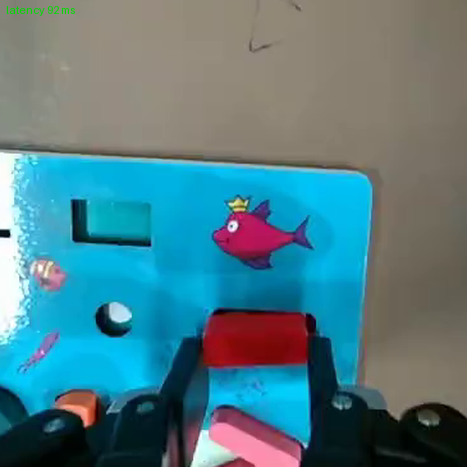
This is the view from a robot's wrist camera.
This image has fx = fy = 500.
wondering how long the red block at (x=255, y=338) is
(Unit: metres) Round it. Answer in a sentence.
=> The maximum extent of the red block at (x=255, y=338) is roughly 0.03 metres.
